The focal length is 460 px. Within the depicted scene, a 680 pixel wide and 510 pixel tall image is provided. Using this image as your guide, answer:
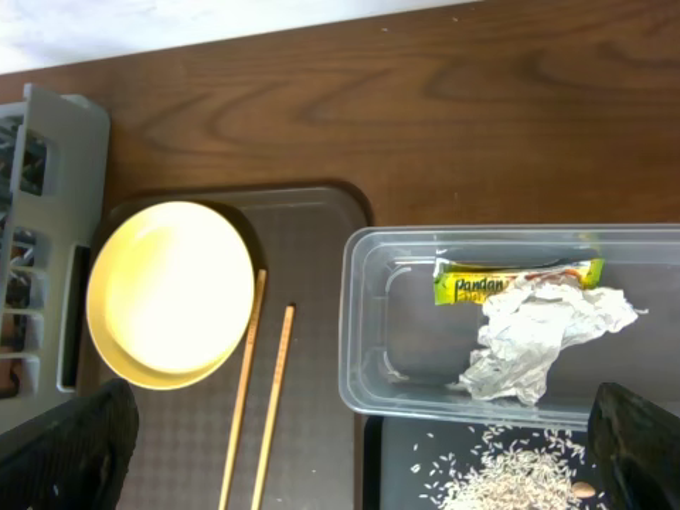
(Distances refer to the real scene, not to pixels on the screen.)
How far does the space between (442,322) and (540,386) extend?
0.311ft

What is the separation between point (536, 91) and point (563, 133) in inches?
1.97

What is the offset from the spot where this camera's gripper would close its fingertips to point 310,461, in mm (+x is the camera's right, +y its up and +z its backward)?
(-29, -153, -324)

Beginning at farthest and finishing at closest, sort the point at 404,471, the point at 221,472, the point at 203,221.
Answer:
the point at 203,221, the point at 221,472, the point at 404,471

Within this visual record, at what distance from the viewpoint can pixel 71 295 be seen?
19.14 inches

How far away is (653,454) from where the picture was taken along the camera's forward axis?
7.4 cm

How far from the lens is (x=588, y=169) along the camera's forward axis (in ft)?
1.33

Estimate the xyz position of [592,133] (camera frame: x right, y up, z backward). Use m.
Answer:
(0.233, 0.111, -0.411)

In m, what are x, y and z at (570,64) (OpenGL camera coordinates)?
(0.221, 0.183, -0.428)

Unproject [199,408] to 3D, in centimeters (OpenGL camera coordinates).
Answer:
(-13.7, -15.0, -45.5)

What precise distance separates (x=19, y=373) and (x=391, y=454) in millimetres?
348

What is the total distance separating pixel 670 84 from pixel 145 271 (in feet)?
1.79

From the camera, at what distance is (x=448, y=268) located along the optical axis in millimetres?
399

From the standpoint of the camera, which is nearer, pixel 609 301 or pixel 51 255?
pixel 609 301

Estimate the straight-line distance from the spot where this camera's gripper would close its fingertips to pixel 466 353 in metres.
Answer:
0.33

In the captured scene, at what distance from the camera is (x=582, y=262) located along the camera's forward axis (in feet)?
1.20

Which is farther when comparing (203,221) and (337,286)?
(203,221)

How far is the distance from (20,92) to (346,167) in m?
0.45

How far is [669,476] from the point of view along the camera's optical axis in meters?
0.07

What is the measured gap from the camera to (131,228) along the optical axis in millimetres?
494

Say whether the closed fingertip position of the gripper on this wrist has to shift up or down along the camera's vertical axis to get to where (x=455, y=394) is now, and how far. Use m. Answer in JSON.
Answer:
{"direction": "down", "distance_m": 0.084}

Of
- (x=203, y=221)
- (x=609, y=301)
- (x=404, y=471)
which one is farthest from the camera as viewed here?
(x=203, y=221)

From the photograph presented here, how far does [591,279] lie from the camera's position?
1.207 ft

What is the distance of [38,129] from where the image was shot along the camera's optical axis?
456mm

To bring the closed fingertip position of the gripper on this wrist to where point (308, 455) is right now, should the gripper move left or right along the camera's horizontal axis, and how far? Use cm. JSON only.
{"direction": "left", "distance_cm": 3.2}

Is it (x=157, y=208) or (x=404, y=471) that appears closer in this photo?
(x=404, y=471)

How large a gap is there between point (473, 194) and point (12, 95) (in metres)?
0.59
